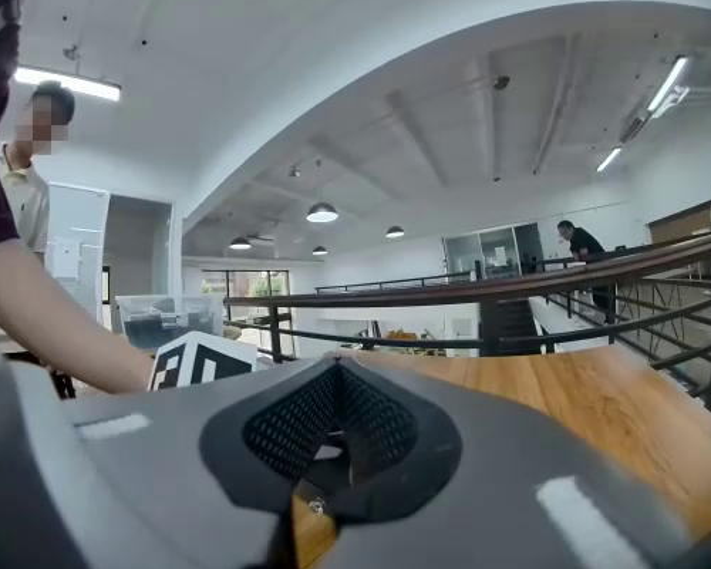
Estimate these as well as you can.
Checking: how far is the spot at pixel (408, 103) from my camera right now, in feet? 7.6 feet.
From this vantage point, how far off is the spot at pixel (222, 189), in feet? 5.9 feet.
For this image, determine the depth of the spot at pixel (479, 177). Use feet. 15.4 feet.
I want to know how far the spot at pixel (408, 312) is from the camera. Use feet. 23.4 feet.
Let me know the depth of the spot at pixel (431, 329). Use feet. 23.2 feet.
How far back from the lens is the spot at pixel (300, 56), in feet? 3.6 feet.
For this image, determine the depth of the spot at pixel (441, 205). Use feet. 18.4 feet.
